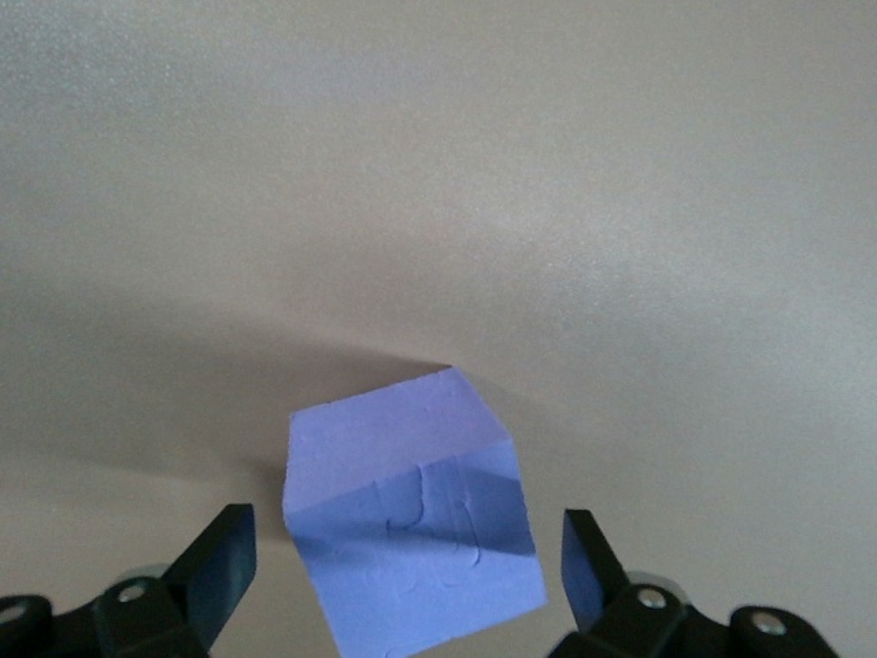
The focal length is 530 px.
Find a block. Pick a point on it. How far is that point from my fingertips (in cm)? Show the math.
Where the fingertips would meet: pixel (409, 535), depth ≈ 16.4 cm
Block: pixel (406, 510), depth ≈ 13.6 cm
Forward = object depth - fingertip depth = 13.6 - 16.4 = -2.8 cm
Right of the fingertips ≈ 0.1 cm
Down from the fingertips ≈ -1.7 cm
Straight-line distance = √(forward² + right² + down²) = √((-2.8)² + 0.1² + (-1.7)²) = 3.3 cm
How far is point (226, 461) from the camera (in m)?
0.183
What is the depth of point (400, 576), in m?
0.140
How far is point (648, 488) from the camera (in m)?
0.226
